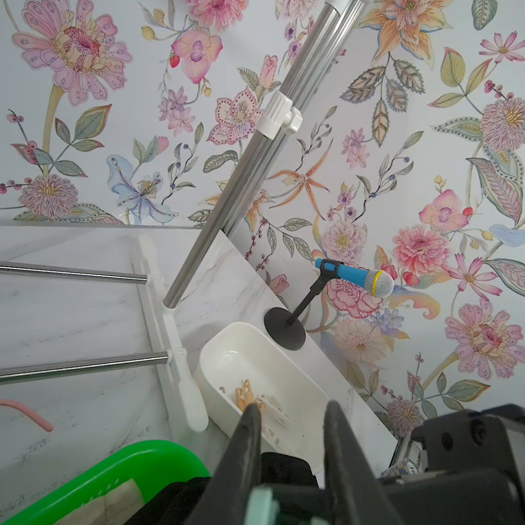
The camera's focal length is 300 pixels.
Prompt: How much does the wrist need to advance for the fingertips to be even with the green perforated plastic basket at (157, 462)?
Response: ~11.3 cm

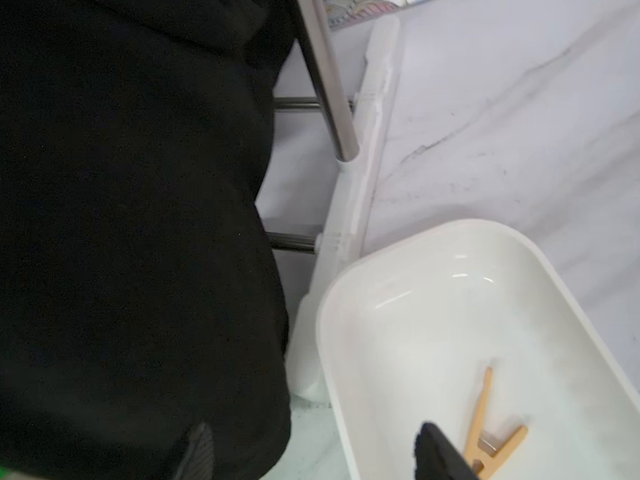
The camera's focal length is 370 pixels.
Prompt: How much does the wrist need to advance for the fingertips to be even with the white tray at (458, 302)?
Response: ~19.1 cm

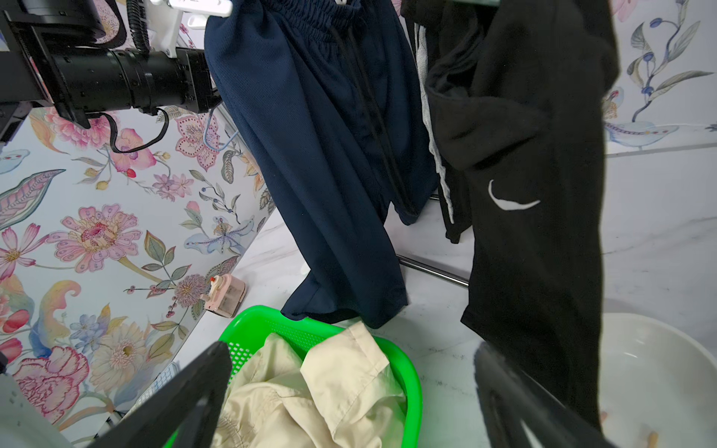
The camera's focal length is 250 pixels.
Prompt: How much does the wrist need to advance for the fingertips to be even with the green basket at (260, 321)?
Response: ~27.9 cm

